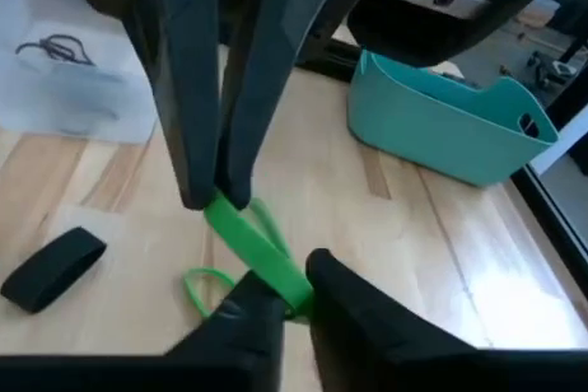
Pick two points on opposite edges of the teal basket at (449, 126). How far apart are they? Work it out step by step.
Actual size: about 20.0 cm
Opposite edges: (349, 104), (553, 143)
Apparent size = sqrt((553 - 349)^2 + (143 - 104)^2) = 208 px
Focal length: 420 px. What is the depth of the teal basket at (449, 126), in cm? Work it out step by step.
Distance = focal length * actual size / apparent size = 420 * 20.0 / 208 = 40.4 cm
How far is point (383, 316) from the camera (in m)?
0.069
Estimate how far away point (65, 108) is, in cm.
28.3
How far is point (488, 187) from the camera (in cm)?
45.1
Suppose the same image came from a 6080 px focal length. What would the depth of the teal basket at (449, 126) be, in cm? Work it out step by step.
Distance = focal length * actual size / apparent size = 6080 * 20.0 / 208 = 584.6 cm
